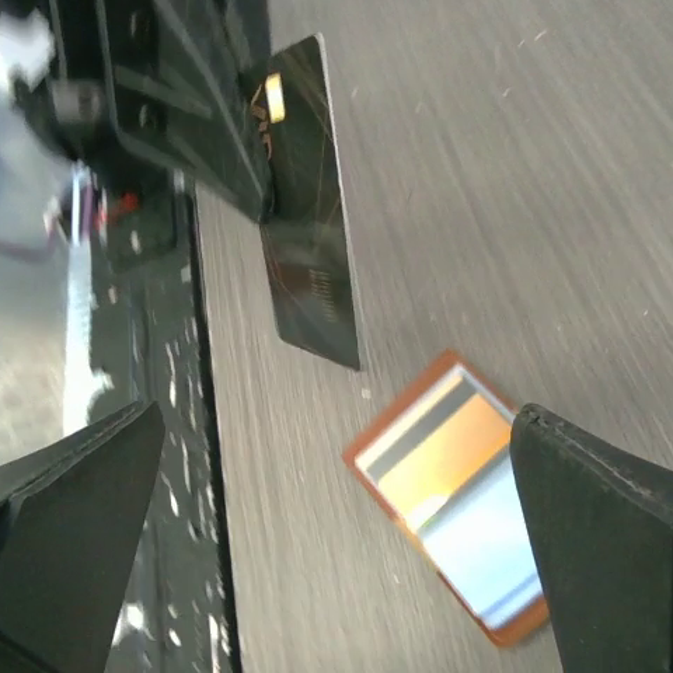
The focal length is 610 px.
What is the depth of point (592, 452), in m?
0.106
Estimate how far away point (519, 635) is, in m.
0.307
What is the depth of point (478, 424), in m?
0.375
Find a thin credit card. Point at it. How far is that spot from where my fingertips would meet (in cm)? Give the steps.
Where the fingertips would meet: pixel (330, 417), depth ≈ 14.9 cm
Thin credit card: pixel (286, 87), depth ≈ 16.4 cm
Ahead = object depth - fingertip depth = 16.4 - 14.9 = 1.5 cm
Right of the fingertips ≈ -1.2 cm
Down from the fingertips ≈ -8.8 cm
Distance = √(ahead² + right² + down²) = √(1.5² + (-1.2)² + (-8.8)²) = 9.0 cm
